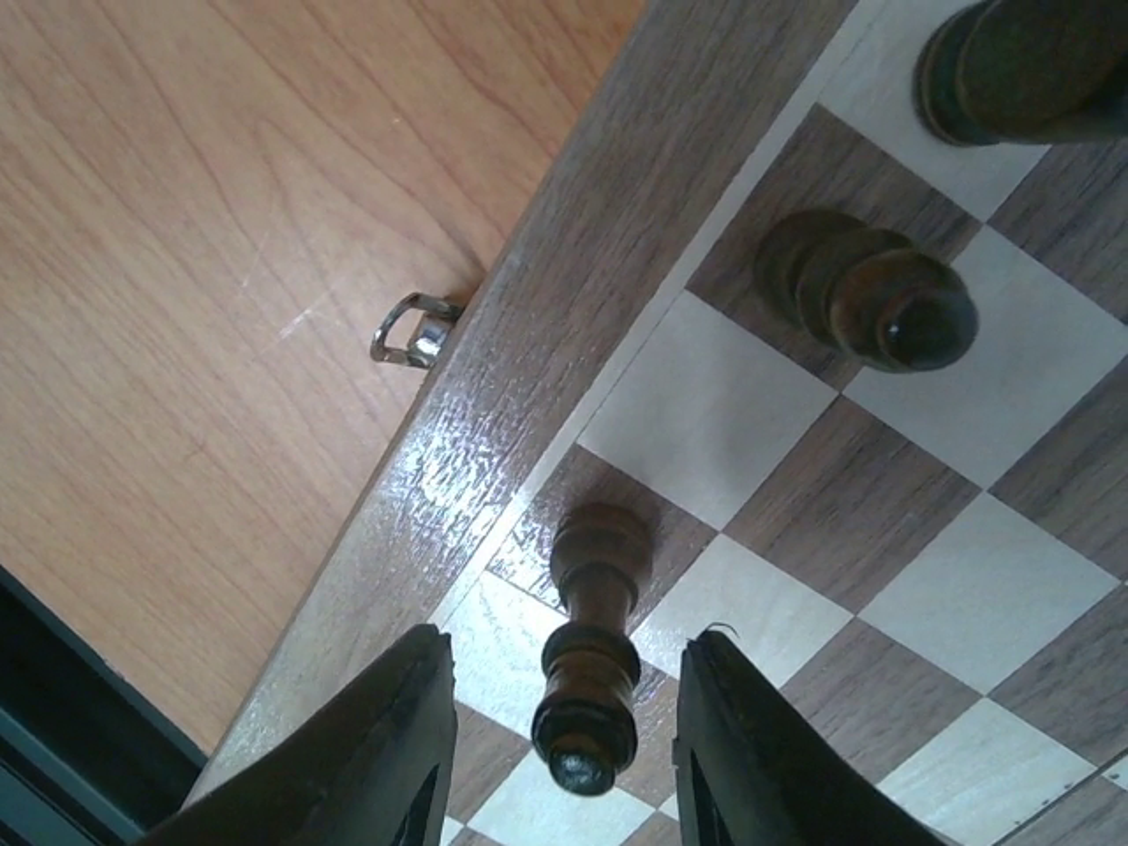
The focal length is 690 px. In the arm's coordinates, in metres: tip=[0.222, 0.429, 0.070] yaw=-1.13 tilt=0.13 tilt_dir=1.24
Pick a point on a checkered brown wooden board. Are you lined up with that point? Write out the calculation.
Checkered brown wooden board: at (906, 541)
Spot straight below the gripper: (572, 666)
Offset right in the image ≈ 0.054 m
Offset up in the image ≈ 0.006 m
Image right, in the arm's axes = (cos(yaw), sin(yaw)) = (cos(-1.13), sin(-1.13)) = (0.427, -0.904)
Image up, in the arm's axes = (-sin(yaw), cos(yaw)) = (0.904, 0.427)
Move = offset right · image right + offset up · image up = 0.054 · (0.427, -0.904) + 0.006 · (0.904, 0.427) = (0.028, -0.046) m
Target = tip + move = (0.222, 0.429) + (0.028, -0.046) = (0.250, 0.383) m
Distance to move = √(0.028² + (-0.046)²) = 0.054 m
Lined up (within 0.02 m)? 0.054 ≥ 0.02, so no
